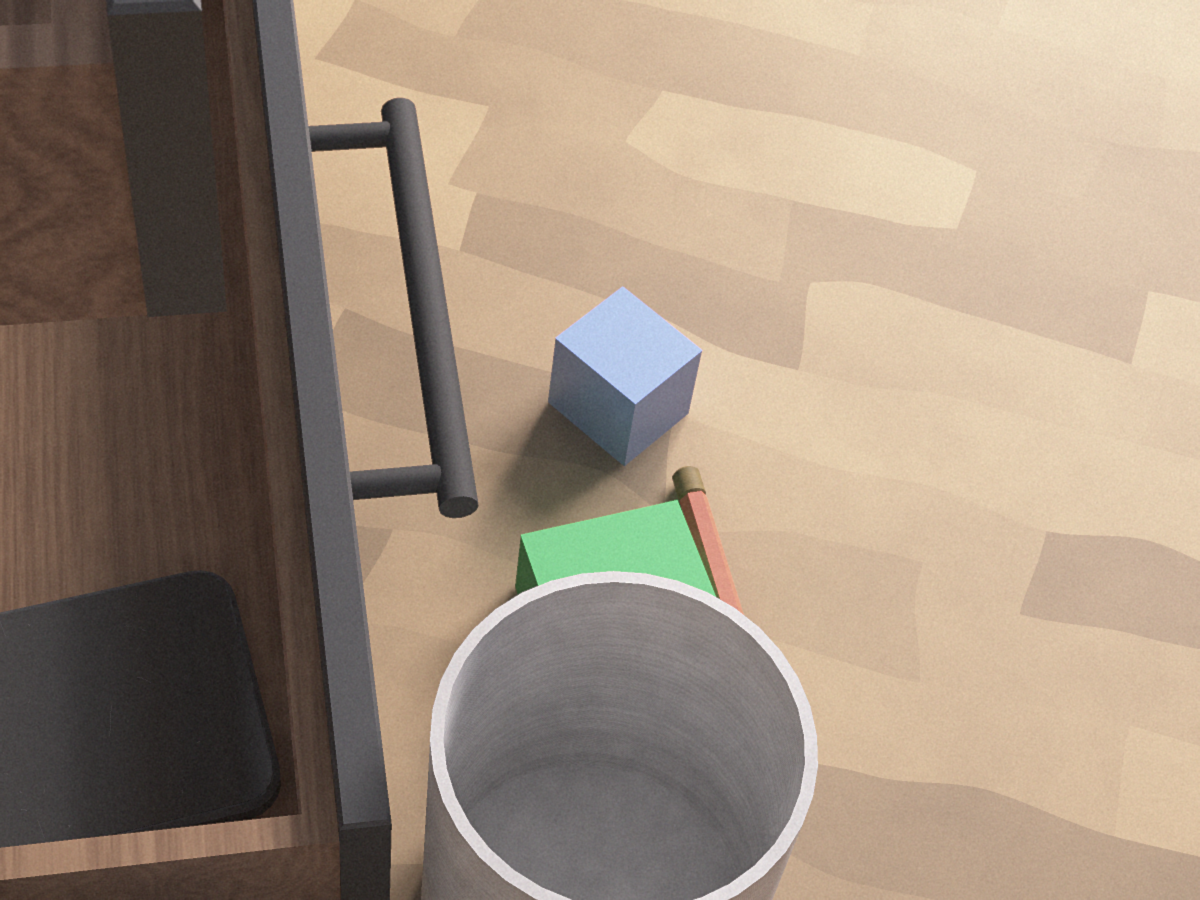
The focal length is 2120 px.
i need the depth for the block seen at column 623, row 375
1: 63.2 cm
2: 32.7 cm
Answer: 1: 63.2 cm
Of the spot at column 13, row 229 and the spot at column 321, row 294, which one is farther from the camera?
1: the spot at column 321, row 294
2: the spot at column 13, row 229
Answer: 1: the spot at column 321, row 294
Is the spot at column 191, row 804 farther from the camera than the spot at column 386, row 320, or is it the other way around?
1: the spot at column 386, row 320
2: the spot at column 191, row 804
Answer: 1: the spot at column 386, row 320
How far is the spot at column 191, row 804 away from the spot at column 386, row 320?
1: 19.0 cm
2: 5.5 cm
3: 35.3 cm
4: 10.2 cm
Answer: 1: 19.0 cm
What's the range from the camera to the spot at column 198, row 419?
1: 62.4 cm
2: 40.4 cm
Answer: 1: 62.4 cm
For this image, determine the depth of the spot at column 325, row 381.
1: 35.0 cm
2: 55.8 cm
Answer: 2: 55.8 cm
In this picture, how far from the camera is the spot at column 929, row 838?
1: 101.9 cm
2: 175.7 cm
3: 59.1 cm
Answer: 3: 59.1 cm
